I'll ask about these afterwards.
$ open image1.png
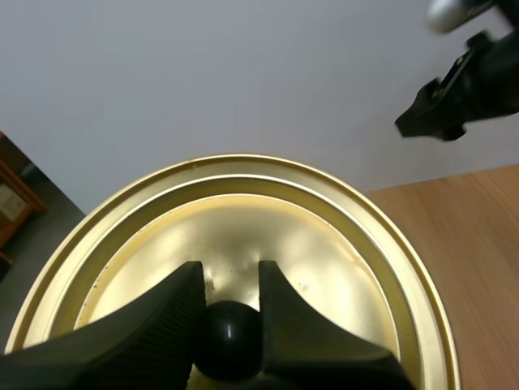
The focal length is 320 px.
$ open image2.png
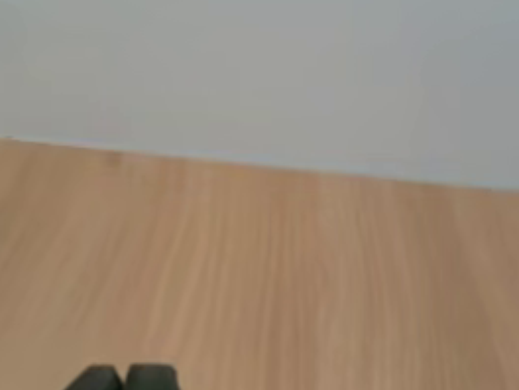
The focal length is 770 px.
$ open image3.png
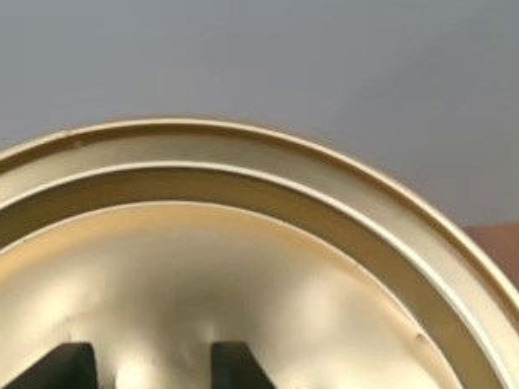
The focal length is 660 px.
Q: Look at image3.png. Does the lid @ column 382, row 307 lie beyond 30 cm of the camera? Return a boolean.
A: false
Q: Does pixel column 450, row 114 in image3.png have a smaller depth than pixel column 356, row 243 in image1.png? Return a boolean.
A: false
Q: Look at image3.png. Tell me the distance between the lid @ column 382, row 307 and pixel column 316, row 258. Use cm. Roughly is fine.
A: 2 cm
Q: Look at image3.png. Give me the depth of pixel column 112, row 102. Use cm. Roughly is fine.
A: 48 cm
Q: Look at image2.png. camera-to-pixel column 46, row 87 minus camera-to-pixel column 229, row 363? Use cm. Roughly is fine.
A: 14 cm
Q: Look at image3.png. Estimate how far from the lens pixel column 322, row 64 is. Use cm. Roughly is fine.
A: 47 cm
